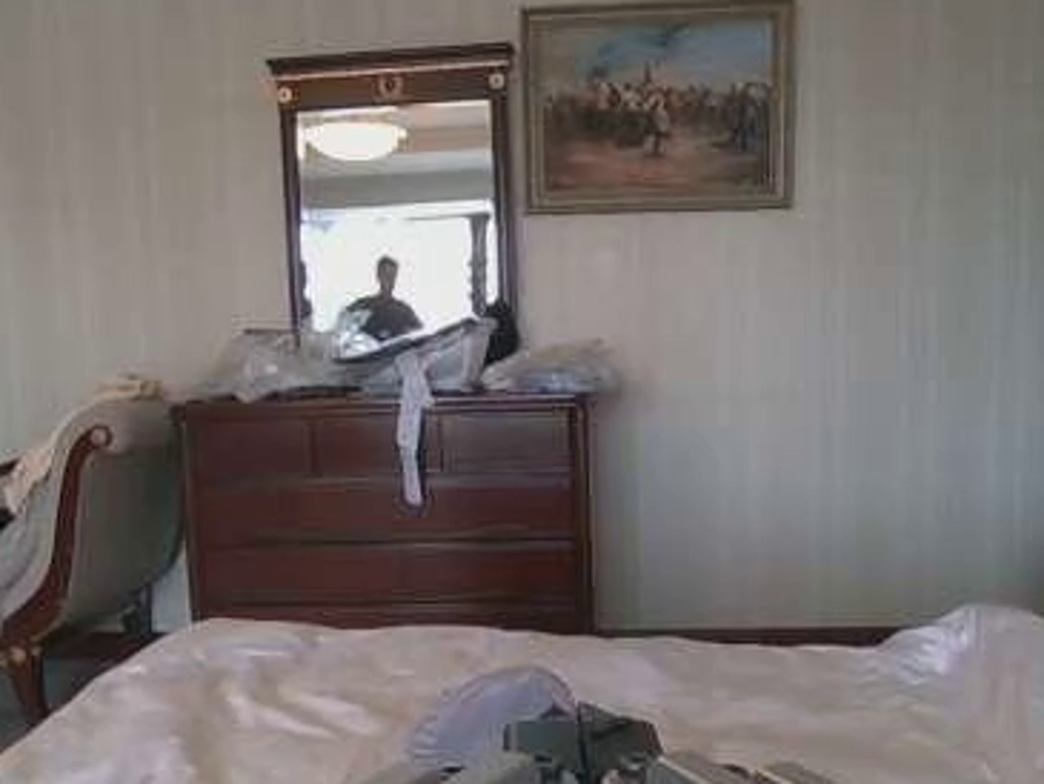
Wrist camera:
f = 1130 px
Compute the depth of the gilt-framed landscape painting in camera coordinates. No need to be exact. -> The distance between the lens and the gilt-framed landscape painting is 11 feet.
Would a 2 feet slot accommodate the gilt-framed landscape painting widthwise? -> No.
